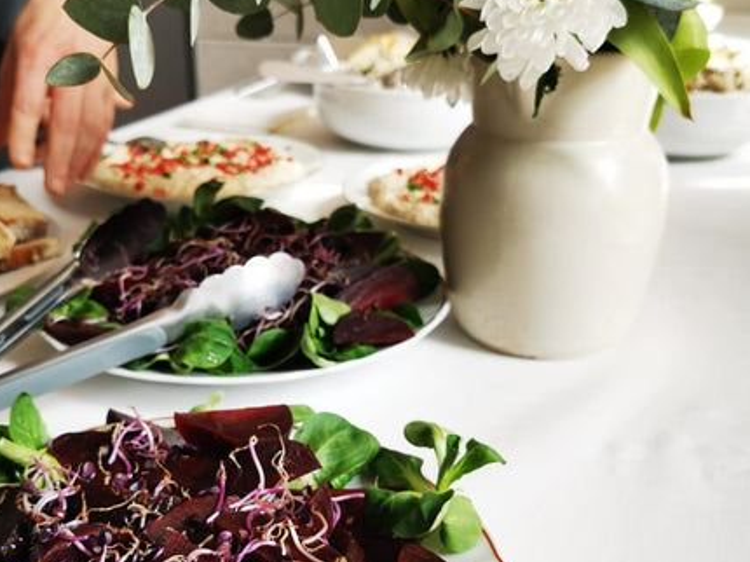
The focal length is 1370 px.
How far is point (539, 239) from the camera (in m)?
0.879
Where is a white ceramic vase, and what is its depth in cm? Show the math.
Location: (553, 213)
Edge pixels: (522, 353), (592, 60)
Apparent size = sqrt((592 - 522)**2 + (353 - 60)**2) = 301 px
Physical size ~ 19.5 cm
Depth = focal length * physical size / apparent size = 1370 * 19.5 / 301 = 88.8 cm
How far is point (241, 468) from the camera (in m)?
0.693
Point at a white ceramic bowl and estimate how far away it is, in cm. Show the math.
Location: (389, 116)
Edge pixels: (314, 103), (468, 124)
Apparent size = sqrt((468 - 314)**2 + (124 - 103)**2) = 155 px
Physical size ~ 15.5 cm
Depth = focal length * physical size / apparent size = 1370 * 15.5 / 155 = 137.0 cm
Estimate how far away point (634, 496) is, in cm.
79.0
